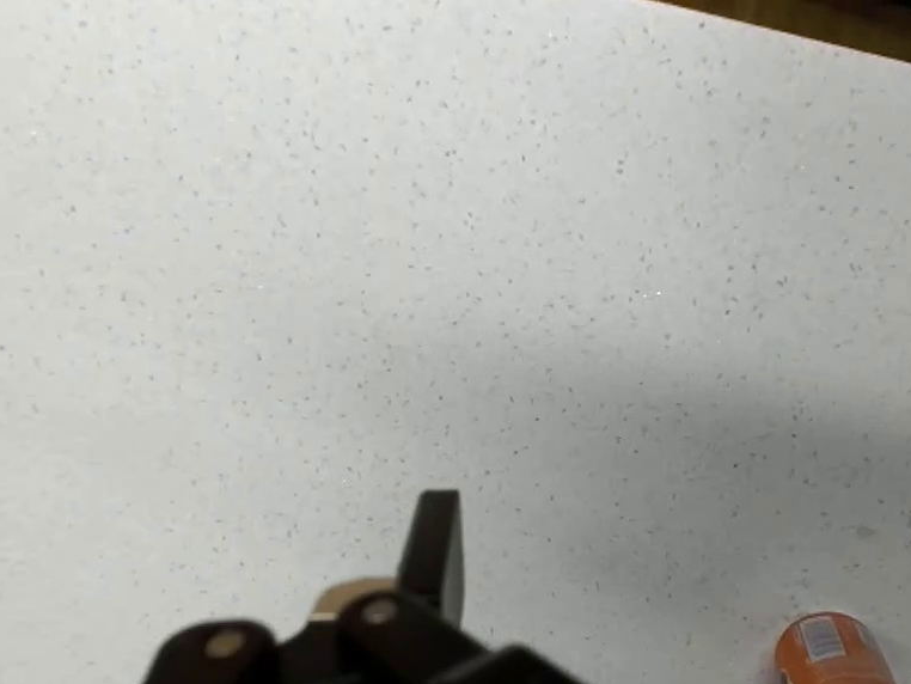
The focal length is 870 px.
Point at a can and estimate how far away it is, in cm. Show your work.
Location: (836, 663)
Opposite edges: (774, 661), (885, 659)
Apparent size = √((885 − 774)² + (661 − 659)²) = 111 px
Real size ≈ 5.8 cm
Distance from the camera = focal length × real size ÷ apparent size = 870 × 5.8 ÷ 111 = 45.5 cm
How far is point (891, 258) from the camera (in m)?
0.435
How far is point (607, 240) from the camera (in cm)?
44.6
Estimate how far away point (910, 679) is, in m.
0.502
